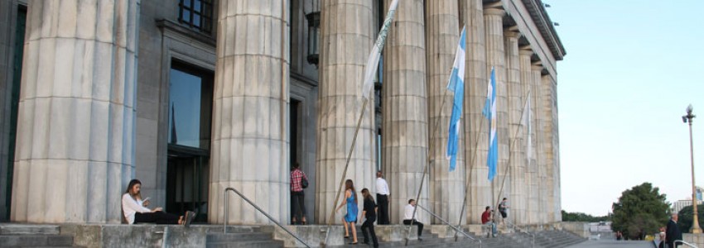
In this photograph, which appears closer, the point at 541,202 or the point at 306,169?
the point at 306,169

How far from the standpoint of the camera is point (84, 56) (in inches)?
503

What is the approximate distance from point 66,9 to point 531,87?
4311 centimetres

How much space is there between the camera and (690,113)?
129 feet

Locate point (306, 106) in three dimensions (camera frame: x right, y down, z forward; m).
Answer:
(-1.95, -0.77, 31.12)

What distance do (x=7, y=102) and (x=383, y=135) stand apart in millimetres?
13060

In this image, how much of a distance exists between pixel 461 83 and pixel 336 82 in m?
4.99

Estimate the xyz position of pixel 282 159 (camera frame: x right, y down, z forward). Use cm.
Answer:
(-169, 87, 1745)

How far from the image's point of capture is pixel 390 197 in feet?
85.7

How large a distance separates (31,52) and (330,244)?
740 centimetres

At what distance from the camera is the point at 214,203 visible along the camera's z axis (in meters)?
16.9

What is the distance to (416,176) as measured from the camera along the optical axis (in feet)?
84.9

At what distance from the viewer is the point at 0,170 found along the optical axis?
17953mm

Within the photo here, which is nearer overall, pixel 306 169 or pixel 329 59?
pixel 329 59

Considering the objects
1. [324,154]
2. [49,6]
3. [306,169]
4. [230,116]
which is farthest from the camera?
[306,169]

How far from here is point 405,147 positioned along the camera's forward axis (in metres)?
26.0

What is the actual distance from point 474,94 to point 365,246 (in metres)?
19.2

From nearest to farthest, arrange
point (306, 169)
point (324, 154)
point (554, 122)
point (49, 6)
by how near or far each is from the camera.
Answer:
point (49, 6), point (324, 154), point (306, 169), point (554, 122)

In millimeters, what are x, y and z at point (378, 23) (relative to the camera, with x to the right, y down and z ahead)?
(1280, -4936, 35375)

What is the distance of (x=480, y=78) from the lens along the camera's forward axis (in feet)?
117

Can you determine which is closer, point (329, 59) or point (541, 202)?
point (329, 59)

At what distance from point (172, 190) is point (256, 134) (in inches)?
345

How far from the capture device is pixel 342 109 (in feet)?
70.8
